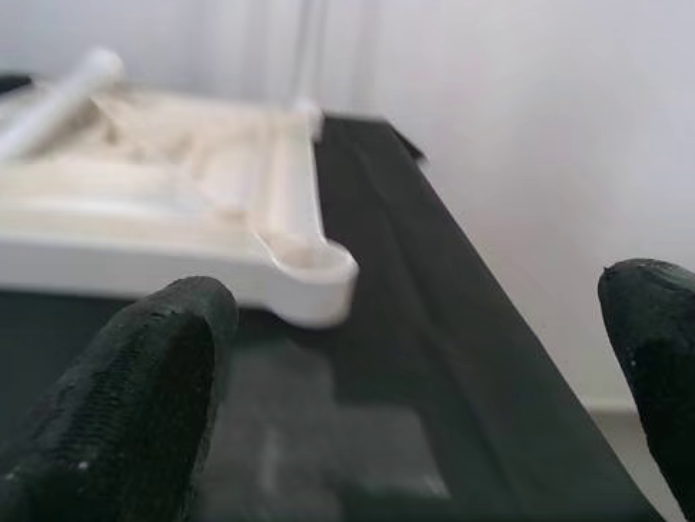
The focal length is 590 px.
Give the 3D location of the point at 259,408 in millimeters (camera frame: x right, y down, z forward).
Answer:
(-42, 70, 282)

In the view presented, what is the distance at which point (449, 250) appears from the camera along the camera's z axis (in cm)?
46.6

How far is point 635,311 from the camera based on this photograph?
3.41 inches

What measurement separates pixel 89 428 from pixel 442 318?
0.322 metres

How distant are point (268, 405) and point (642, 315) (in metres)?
0.225

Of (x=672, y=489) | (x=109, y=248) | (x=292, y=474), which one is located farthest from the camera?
(x=109, y=248)

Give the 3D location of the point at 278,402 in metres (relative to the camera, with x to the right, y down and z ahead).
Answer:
(-0.033, 0.069, 0.288)

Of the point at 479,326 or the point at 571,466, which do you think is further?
the point at 479,326

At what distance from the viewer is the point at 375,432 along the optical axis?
27.5 cm

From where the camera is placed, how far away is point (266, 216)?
15.99 inches

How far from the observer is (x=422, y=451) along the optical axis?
0.266 m

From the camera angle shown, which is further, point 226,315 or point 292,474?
point 292,474

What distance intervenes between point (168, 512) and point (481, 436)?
0.742 feet

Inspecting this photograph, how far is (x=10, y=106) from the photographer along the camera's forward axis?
1.820 feet

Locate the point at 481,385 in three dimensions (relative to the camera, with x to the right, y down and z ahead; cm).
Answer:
(7.2, 6.7, 31.3)

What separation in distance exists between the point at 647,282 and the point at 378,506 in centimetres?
18.3

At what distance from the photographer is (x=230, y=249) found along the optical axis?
1.167ft

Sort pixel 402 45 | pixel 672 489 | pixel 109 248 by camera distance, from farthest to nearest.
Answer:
pixel 402 45 > pixel 109 248 > pixel 672 489

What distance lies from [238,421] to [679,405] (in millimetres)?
227

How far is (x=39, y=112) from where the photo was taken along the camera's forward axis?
52.7 centimetres

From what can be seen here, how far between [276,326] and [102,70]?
508mm

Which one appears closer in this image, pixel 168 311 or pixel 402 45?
pixel 168 311

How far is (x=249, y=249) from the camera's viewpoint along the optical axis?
14.08 inches
